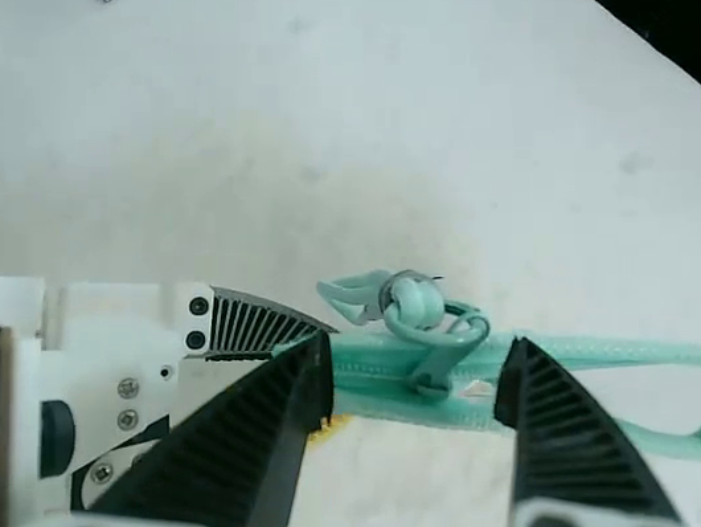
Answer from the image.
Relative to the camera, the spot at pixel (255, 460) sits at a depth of 3.7 inches.
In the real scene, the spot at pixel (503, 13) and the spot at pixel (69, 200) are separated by 12.8 inches, point to point.
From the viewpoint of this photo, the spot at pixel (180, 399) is 7.2 inches away.
